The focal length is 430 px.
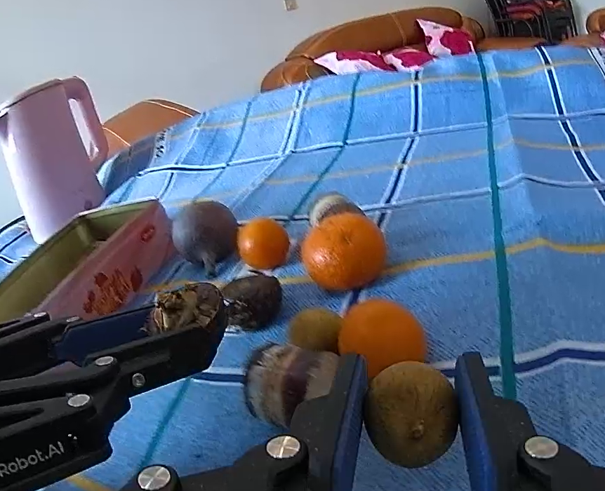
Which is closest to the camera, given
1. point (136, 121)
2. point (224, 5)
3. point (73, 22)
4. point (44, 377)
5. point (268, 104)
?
point (44, 377)

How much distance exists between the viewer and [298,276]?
268 mm

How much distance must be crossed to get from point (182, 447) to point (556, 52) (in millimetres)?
514

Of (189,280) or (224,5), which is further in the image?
(224,5)

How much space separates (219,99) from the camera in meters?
2.591

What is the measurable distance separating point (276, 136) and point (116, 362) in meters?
0.425

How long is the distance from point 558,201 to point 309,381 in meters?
0.192

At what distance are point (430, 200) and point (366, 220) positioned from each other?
0.269 feet

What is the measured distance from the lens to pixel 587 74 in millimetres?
362

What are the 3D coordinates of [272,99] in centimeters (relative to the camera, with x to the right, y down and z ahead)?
(-4.6, -19.4, 55.7)

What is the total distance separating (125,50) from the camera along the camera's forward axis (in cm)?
218.4

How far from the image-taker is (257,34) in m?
2.600

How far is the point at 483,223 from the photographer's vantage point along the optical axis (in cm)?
24.2

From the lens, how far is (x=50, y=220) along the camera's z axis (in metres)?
0.557

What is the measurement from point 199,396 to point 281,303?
7.4 cm

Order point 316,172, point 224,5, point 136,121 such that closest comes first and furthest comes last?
point 316,172 < point 136,121 < point 224,5

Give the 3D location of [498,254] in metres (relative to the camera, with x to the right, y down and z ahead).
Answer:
(0.103, 0.005, 0.211)

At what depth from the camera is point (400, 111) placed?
0.454m

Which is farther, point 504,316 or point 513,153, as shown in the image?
point 513,153

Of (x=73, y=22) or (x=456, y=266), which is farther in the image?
(x=73, y=22)

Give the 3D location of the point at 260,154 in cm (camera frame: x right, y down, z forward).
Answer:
(-5.4, -10.8, 51.3)

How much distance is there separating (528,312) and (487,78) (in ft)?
1.157

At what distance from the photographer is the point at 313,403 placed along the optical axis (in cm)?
9.6
